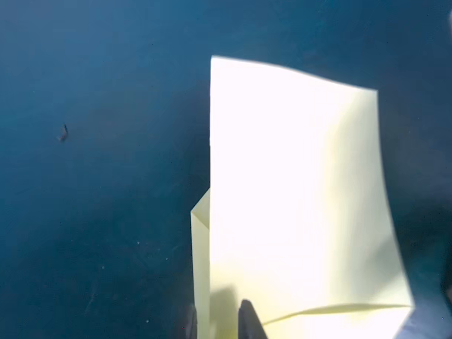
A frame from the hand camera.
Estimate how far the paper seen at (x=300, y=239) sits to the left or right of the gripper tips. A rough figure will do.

41 millimetres right

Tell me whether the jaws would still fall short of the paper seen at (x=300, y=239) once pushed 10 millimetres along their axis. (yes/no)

Yes

